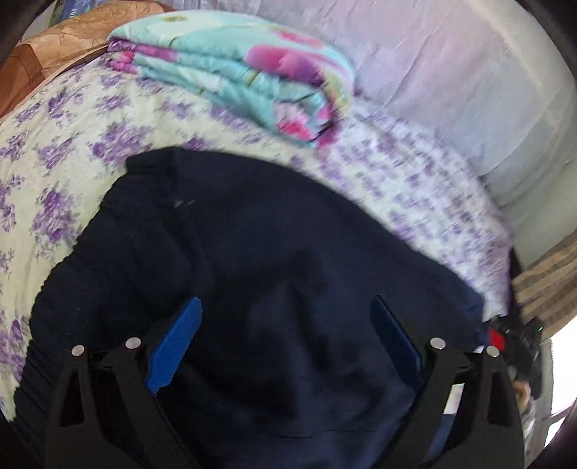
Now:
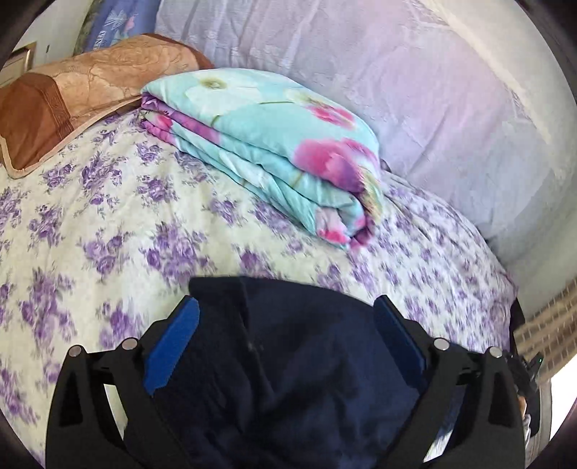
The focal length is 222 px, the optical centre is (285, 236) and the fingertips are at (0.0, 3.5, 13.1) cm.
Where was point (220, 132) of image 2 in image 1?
[177, 51]
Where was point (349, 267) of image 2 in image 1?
[316, 164]
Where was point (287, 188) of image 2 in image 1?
[243, 89]
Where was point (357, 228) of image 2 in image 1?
[322, 123]
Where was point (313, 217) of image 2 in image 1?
[270, 112]
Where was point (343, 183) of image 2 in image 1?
[300, 74]
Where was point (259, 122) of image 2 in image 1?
[214, 37]
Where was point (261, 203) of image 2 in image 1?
[218, 108]
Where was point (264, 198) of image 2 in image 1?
[222, 103]
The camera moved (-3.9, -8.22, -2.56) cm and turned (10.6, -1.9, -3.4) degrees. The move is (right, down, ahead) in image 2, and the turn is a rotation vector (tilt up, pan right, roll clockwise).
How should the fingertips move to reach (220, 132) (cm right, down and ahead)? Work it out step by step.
In image 1: (177, 51)
Lens distortion: too large to triangulate
Depth ~ 27.6 cm
Right of the camera ~ -9.1 cm
Down from the camera ~ -14.5 cm
Offset = (right, down, depth) - fingertips = (-9.1, -14.5, 27.6) - (0.0, 3.5, 13.1) = (-9.1, -18.0, 14.5) cm
Between the fingers? no
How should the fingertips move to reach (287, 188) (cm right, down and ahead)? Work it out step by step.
In image 1: (243, 89)
Lens distortion: too large to triangulate
Depth ~ 29.1 cm
Right of the camera = (x - centre x) * depth / focal length = (287 - 285) * 29.1 / 222 = 0.3 cm
Down from the camera = (y - centre y) * depth / focal length = (188 - 236) * 29.1 / 222 = -6.3 cm
Offset = (right, down, depth) - fingertips = (0.3, -6.3, 29.1) - (0.0, 3.5, 13.1) = (0.3, -9.8, 16.0) cm
Between the fingers? no
